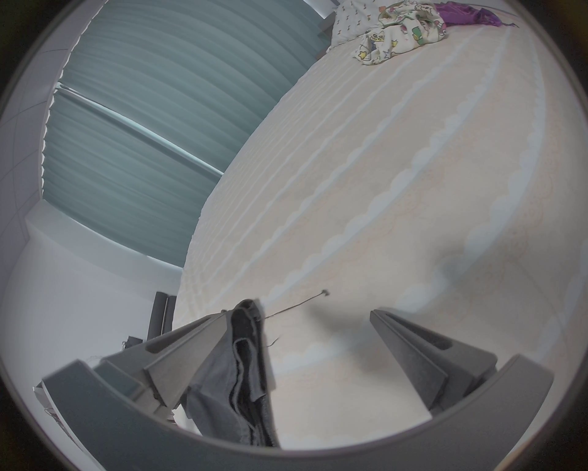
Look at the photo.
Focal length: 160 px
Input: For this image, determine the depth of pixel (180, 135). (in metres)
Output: 1.063 m
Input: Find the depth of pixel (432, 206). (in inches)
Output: 3.5 in
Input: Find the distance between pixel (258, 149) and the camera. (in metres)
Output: 0.559 m
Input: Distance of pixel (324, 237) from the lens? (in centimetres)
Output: 15.4 cm
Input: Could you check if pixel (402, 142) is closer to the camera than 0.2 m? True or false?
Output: true
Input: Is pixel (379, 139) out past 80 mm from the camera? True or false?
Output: true
